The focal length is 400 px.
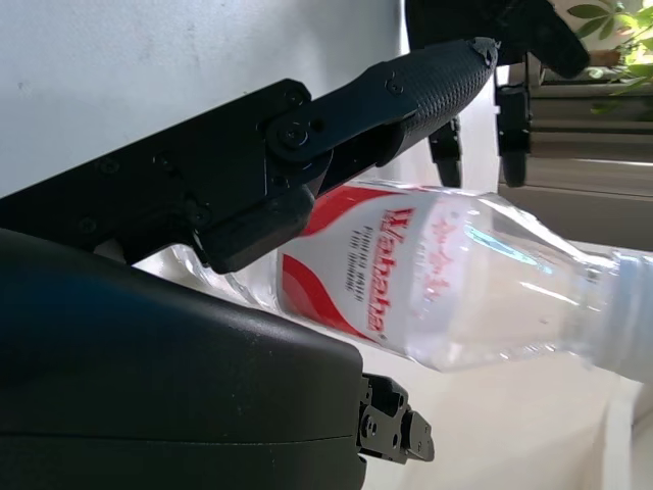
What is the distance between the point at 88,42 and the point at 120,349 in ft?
0.407

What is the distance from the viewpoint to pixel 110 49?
13.7 centimetres

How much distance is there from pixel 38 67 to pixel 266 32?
106 mm

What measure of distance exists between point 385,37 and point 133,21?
0.197 metres

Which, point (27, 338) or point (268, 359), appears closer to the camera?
point (27, 338)

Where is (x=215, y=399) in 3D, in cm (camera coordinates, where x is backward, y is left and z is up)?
(-6.1, 1.8, -2.4)

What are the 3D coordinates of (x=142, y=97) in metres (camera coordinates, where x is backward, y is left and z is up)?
(-0.149, 0.072, 0.056)

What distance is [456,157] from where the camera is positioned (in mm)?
347

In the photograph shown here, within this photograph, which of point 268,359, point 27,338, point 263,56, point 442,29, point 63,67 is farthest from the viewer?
point 442,29

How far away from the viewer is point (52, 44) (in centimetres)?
12.2

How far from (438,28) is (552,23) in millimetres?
73

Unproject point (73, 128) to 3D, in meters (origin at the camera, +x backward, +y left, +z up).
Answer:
(-0.132, 0.087, 0.039)

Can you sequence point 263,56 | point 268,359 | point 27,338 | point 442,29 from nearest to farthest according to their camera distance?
1. point 27,338
2. point 268,359
3. point 263,56
4. point 442,29

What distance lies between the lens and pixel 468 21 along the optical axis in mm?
255

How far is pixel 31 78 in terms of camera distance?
120mm

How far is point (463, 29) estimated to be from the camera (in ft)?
0.852

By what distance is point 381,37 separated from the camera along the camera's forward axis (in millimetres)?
286

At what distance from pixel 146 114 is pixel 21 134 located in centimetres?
4.2

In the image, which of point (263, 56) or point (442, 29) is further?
point (442, 29)

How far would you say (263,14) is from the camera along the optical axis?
0.628 ft

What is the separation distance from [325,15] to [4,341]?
237 mm

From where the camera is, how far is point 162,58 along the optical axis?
0.502 ft

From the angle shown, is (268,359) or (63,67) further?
(63,67)
